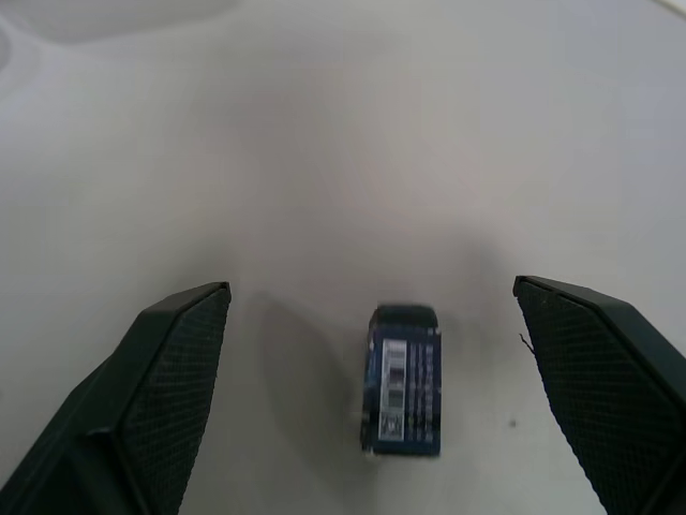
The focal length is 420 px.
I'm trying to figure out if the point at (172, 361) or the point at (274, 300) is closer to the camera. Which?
the point at (172, 361)
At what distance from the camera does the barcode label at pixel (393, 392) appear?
8.6 cm
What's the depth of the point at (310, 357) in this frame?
10.3 cm
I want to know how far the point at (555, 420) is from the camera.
8.9 cm
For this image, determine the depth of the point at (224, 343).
10.2 cm
